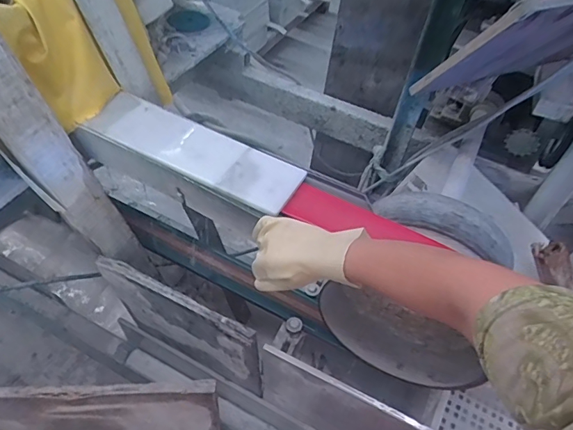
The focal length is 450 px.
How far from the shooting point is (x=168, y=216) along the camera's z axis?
4.413ft

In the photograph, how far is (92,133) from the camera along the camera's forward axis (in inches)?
27.32

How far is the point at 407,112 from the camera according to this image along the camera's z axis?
106.2 centimetres

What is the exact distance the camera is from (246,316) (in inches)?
50.65

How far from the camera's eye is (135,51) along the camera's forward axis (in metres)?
0.769

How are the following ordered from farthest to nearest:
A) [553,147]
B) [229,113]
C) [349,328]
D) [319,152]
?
[229,113] > [319,152] > [553,147] > [349,328]

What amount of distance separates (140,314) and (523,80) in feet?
3.339

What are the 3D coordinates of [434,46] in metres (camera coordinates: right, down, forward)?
(0.292, -0.332, 0.886)

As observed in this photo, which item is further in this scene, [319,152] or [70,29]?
[319,152]

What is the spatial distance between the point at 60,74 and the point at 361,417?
2.329ft

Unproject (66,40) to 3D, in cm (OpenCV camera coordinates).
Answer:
(-32.5, -25.7, 66.4)

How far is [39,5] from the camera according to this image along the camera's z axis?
63.4cm

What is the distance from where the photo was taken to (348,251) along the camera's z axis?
506mm

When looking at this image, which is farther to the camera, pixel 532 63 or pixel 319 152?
pixel 319 152

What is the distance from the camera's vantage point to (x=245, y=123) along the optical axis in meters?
2.026

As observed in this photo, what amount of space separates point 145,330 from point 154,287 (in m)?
0.289

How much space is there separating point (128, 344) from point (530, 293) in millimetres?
960

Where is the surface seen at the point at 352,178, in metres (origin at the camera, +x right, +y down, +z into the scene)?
(0.240, -0.132, 1.625)

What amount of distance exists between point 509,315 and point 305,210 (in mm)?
373

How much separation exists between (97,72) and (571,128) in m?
1.168

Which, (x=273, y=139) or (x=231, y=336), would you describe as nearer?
(x=231, y=336)

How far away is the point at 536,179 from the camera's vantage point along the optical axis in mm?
1064

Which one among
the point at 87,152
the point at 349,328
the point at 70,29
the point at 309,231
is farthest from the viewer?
the point at 349,328
